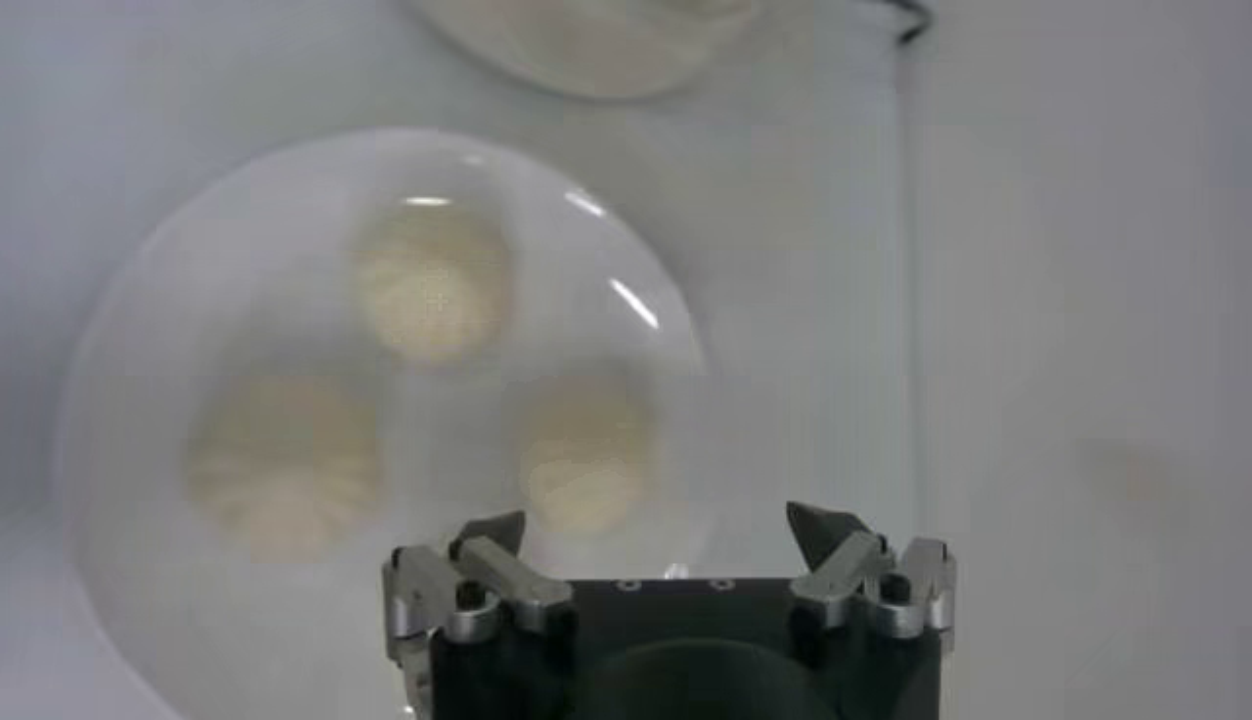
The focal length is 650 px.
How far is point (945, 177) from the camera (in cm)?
50.3
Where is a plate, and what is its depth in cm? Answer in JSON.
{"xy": [249, 638], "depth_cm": 29.8}
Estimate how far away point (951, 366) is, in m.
0.49
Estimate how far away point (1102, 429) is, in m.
0.39
